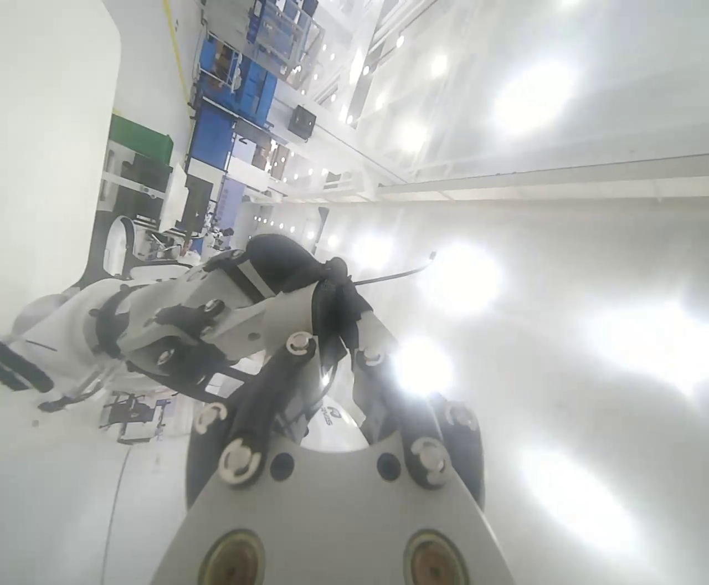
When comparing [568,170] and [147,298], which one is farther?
[568,170]

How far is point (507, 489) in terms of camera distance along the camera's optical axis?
1701 mm

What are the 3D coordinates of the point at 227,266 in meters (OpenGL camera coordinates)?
(-0.080, 0.017, -0.173)

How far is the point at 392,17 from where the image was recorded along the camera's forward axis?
4.489 meters

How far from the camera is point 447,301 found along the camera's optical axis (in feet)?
8.231

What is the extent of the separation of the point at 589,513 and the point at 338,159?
171.32 inches

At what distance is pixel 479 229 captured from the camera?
8.036 ft

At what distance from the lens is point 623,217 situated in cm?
159.1

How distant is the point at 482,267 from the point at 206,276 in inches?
96.30

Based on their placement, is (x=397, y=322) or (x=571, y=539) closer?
(x=571, y=539)

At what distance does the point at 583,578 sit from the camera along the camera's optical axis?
1.294 meters

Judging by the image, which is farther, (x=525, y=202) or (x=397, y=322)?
(x=397, y=322)

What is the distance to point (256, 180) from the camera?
5484mm

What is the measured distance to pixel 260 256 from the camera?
16.5 cm

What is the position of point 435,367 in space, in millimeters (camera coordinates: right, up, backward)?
(924, -755, -2427)

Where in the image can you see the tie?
(383, 278)

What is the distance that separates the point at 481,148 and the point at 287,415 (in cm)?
323.2

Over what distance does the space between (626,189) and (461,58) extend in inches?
112.54
